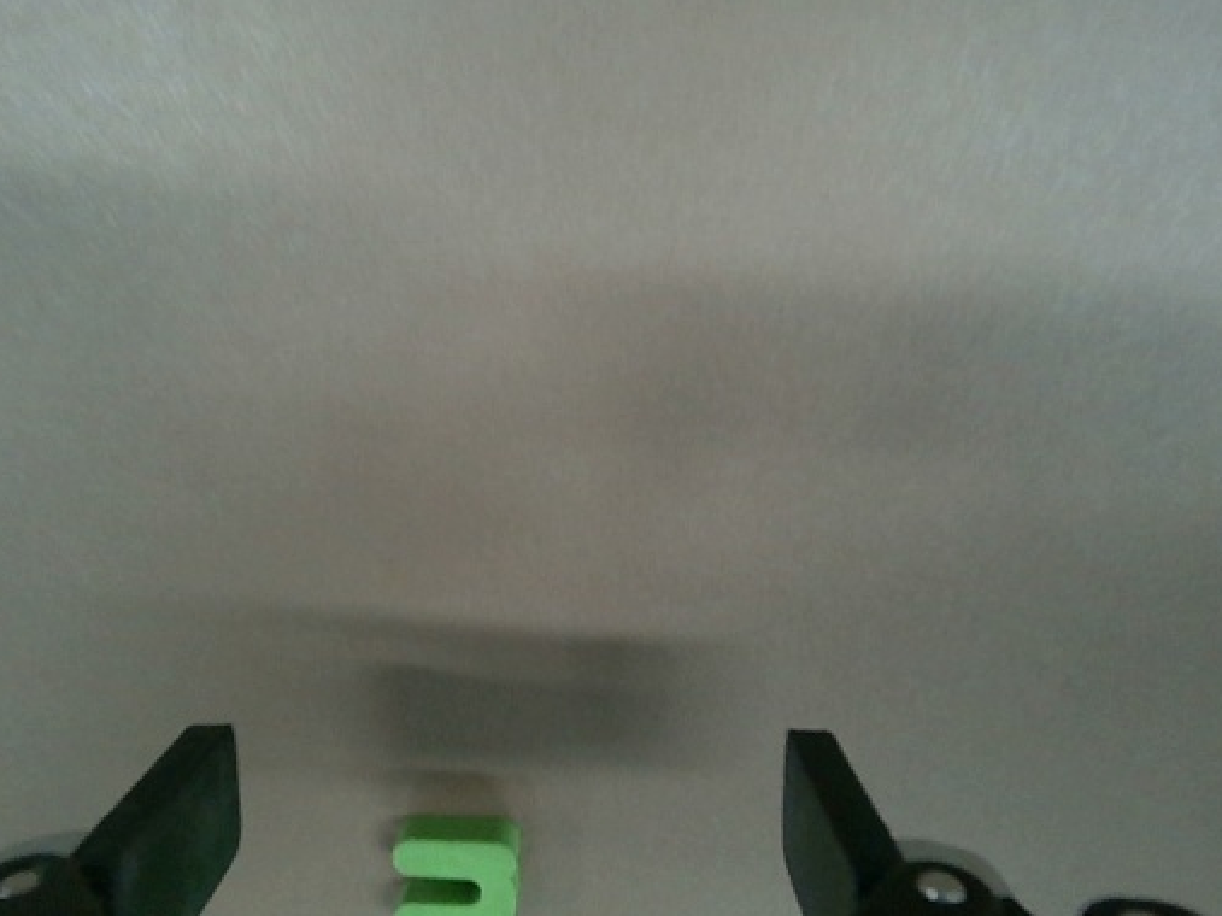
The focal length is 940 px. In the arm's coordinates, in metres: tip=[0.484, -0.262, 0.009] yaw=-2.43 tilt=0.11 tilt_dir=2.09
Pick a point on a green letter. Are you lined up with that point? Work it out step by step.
Green letter: at (454, 873)
Spot straight below the gripper: (517, 734)
Error right in the image ~ -0.012 m
Error up in the image ~ -0.025 m
Image right, in the arm's axes = (cos(yaw), sin(yaw)) = (cos(-2.43), sin(-2.43)) = (-0.757, -0.653)
Image up, in the arm's axes = (-sin(yaw), cos(yaw)) = (0.653, -0.757)
Move = error right * image right + error up * image up = -0.012 * (-0.757, -0.653) + (-0.025) * (0.653, -0.757) = (-0.007, 0.027) m
Target = tip + move = (0.484, -0.262) + (-0.007, 0.027) = (0.477, -0.235) m
Distance to move = sqrt((-0.007)**2 + 0.027**2) = 0.028 m
Lined up (within 0.02 m)? 0.028 >= 0.02, so no
